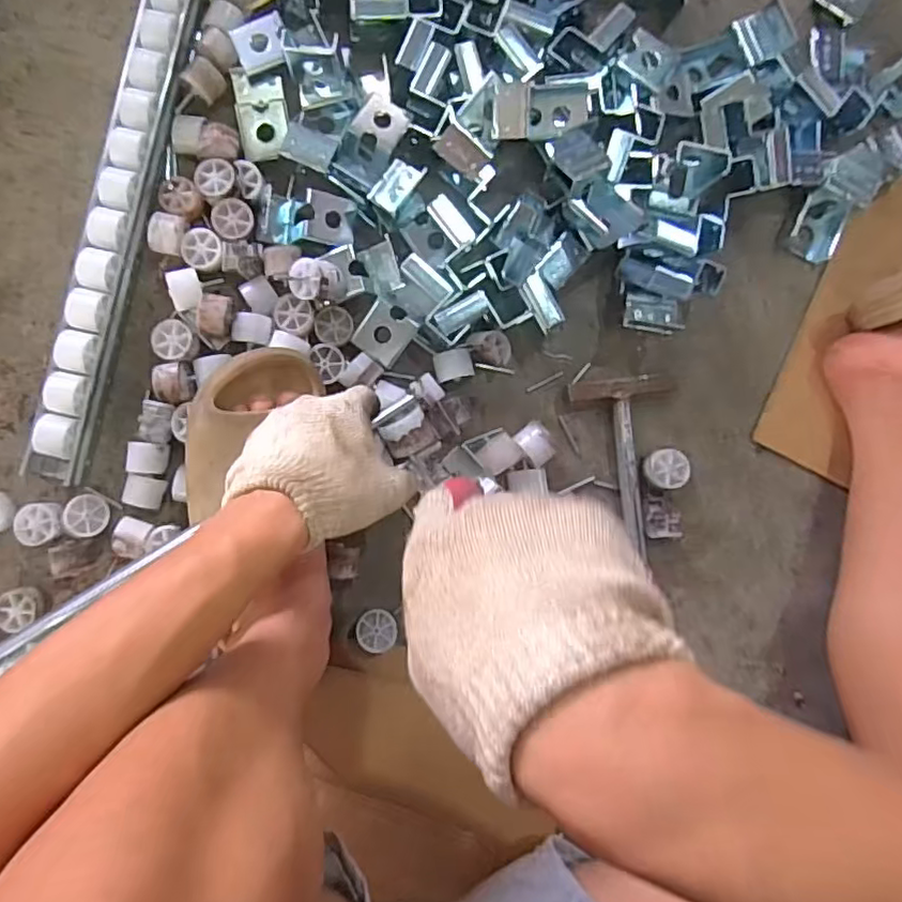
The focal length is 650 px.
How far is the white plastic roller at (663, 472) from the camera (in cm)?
58.5
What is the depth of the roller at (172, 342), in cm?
57.1
